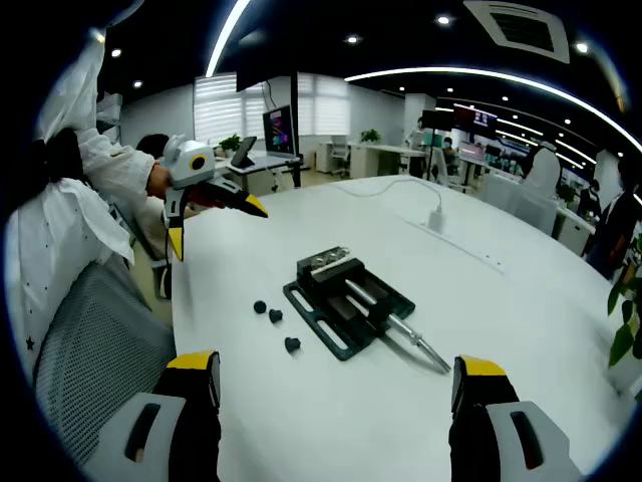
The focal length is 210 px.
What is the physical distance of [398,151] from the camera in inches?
125.04

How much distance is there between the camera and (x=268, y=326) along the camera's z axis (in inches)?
10.10

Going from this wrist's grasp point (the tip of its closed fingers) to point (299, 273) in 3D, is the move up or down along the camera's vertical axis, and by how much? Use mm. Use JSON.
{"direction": "up", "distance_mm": 37}

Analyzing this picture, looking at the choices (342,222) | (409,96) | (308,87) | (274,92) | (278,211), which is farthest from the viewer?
(409,96)

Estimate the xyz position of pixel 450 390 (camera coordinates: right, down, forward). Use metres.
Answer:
(0.133, 0.149, 0.176)

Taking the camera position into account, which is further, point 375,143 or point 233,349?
point 375,143

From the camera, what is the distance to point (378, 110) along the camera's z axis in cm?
490.9

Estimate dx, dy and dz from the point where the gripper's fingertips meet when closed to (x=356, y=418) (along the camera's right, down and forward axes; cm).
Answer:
(2.0, 9.4, 3.6)

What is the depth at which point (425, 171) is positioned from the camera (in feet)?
12.251

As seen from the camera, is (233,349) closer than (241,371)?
No

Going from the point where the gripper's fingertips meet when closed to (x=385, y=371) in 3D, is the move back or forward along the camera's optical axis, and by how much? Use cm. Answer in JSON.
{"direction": "forward", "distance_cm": 8.2}

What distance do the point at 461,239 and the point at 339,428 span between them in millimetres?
505

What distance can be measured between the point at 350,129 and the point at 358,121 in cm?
36.4

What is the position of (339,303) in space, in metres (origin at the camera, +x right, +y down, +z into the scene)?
(0.010, 0.059, 0.262)

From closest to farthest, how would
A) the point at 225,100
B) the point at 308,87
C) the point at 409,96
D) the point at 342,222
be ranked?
the point at 342,222
the point at 225,100
the point at 308,87
the point at 409,96

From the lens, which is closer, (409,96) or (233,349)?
(233,349)

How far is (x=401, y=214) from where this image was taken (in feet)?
1.941

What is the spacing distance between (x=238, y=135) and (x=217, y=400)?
4761 mm

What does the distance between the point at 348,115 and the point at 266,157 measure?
4.802 m

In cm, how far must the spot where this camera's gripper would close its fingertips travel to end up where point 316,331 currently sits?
12.9

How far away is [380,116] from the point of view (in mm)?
5040

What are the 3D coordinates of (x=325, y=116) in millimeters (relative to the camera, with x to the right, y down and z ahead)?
(-151, -3330, 4306)

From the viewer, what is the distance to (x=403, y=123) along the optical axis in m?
5.518

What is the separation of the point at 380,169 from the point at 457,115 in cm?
216.0

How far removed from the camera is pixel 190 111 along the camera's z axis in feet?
8.797

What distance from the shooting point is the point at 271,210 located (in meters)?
0.602

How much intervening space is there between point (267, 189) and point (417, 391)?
10.244 feet
